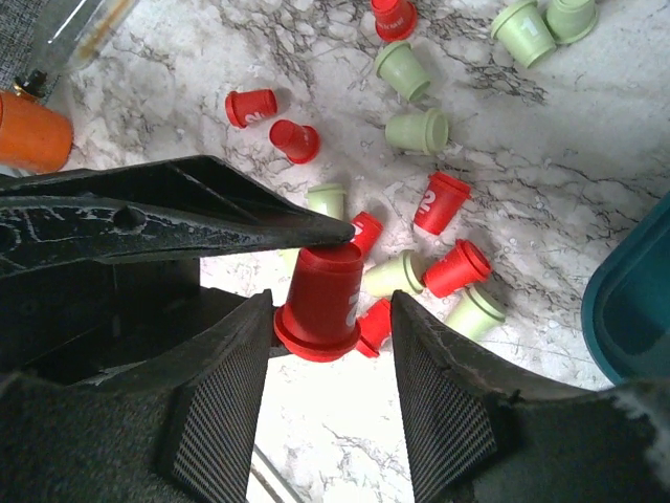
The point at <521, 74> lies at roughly thirteen inches from the camera.
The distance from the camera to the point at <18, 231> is four inches.
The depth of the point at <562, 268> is twelve inches.
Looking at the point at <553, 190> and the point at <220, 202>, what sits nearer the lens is the point at <220, 202>.
